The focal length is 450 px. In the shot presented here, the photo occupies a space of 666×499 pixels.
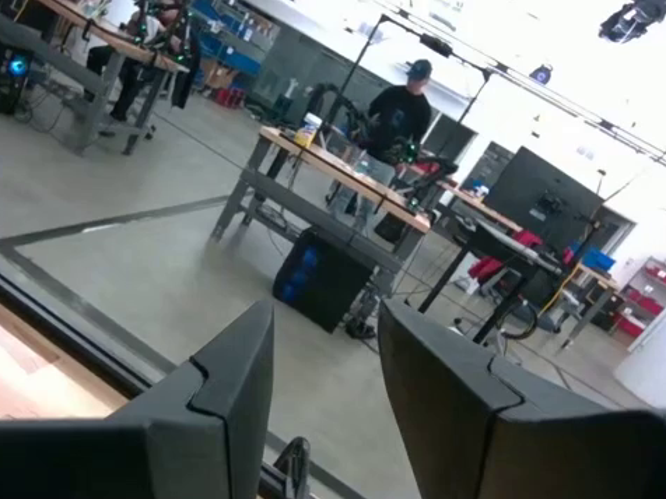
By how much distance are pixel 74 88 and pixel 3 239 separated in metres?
1.790

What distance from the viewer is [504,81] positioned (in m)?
4.136

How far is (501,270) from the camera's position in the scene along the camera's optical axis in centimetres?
402.2

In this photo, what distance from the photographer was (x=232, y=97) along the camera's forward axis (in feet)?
15.765

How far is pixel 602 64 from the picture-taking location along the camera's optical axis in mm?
3935

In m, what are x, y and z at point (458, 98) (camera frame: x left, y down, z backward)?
(-1.115, -1.359, -4.194)

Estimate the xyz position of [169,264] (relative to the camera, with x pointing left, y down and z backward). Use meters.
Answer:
(0.923, 0.087, -2.502)

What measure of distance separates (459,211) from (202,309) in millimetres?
2128

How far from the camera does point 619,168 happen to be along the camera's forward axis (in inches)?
164.25

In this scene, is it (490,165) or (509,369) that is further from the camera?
(490,165)

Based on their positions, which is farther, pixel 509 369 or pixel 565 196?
pixel 565 196

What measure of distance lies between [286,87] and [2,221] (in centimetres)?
327.6

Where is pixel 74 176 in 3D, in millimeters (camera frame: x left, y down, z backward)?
(1652, -466, -2761)

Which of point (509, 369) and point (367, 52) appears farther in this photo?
point (367, 52)

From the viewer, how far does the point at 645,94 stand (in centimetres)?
394.0

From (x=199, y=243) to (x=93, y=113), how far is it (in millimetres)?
1210

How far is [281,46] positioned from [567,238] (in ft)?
10.604

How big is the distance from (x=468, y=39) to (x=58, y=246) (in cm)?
370.8

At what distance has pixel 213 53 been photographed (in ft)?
15.623

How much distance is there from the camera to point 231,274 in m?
2.813

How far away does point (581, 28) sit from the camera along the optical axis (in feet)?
12.776

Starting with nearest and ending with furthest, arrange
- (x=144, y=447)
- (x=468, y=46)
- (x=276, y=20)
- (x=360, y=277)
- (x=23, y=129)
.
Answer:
(x=144, y=447), (x=360, y=277), (x=23, y=129), (x=468, y=46), (x=276, y=20)

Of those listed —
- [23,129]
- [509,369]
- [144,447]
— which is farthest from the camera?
[23,129]
